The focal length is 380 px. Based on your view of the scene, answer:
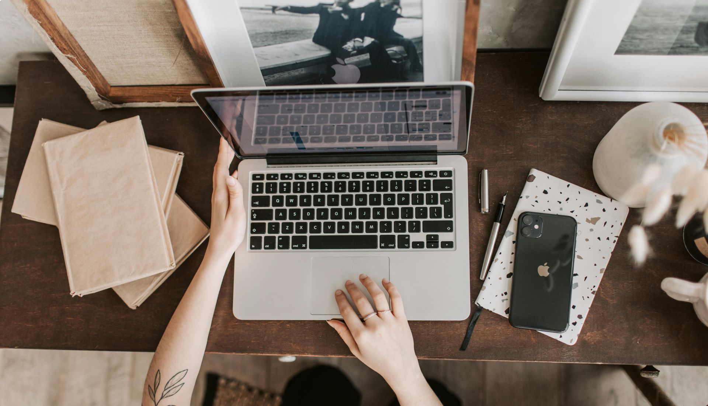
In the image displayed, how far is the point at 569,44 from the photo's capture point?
61cm

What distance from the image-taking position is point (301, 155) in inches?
29.8

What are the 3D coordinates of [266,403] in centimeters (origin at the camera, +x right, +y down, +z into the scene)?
(-30, 68, 130)

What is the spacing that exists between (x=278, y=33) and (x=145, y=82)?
0.34m

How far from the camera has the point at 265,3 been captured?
0.58 metres

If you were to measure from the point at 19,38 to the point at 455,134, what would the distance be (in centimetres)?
96

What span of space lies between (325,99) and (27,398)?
5.46 feet

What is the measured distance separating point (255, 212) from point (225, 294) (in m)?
0.17

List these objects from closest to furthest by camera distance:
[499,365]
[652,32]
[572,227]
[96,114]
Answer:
1. [652,32]
2. [572,227]
3. [96,114]
4. [499,365]

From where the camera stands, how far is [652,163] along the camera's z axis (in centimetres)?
56

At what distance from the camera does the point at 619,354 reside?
675 mm

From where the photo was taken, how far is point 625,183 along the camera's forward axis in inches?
24.6

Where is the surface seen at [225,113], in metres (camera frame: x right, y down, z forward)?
(-0.22, -0.15, 0.65)

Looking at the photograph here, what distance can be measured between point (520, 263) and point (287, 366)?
942 millimetres

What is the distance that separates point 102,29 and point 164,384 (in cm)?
63

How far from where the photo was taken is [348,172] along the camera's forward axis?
75 cm

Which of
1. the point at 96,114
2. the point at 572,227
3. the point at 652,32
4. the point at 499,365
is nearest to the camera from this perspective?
the point at 652,32

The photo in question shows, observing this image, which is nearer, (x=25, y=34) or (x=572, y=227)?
(x=572, y=227)

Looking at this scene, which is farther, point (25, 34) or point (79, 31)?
point (25, 34)

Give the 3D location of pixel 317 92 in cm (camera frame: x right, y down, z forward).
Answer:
(-6, -17, 59)

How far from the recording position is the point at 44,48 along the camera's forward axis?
878 mm

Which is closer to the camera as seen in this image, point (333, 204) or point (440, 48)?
point (440, 48)

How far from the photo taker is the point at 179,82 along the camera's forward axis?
2.52 feet
